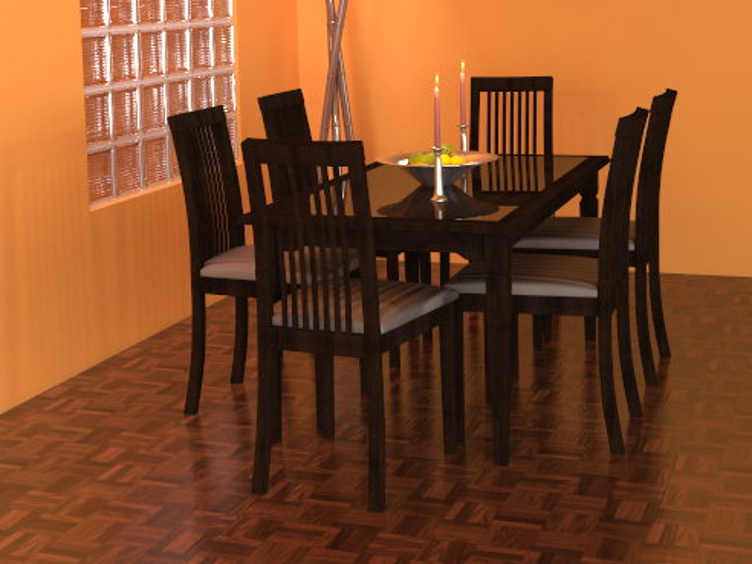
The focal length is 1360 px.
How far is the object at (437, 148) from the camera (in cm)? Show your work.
Endpoints: (439, 79), (439, 208)
Real span ≈ 32.7 cm
Apparent span = 208 - 79 = 129 px
Depth = focal length × real span / apparent span = 1360 × 32.7 / 129 = 344.7 cm
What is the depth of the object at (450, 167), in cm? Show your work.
Endpoints: (377, 159), (497, 159)
Real span ≈ 32.9 cm
Apparent span = 497 - 377 = 120 px
Depth = focal length × real span / apparent span = 1360 × 32.9 / 120 = 372.9 cm
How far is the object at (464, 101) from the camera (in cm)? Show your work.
Endpoints: (464, 61), (464, 152)
Real span ≈ 26.6 cm
Apparent span = 152 - 61 = 91 px
Depth = focal length × real span / apparent span = 1360 × 26.6 / 91 = 397.5 cm
